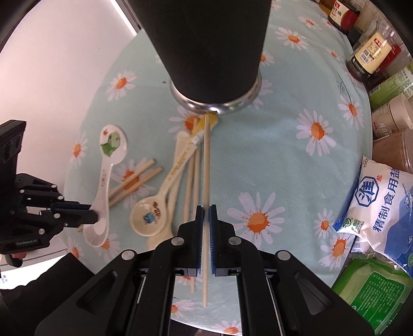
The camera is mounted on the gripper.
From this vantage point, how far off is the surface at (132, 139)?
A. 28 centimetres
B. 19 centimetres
B
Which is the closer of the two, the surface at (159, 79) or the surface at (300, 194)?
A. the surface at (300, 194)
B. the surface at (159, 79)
A
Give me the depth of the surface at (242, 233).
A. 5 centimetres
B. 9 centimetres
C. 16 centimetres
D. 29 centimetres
C
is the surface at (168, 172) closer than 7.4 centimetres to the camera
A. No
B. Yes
A
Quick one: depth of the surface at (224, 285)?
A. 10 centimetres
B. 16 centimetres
B
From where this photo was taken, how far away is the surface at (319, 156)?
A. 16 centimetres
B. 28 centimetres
A
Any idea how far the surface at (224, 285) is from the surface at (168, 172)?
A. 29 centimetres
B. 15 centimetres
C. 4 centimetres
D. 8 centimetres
B
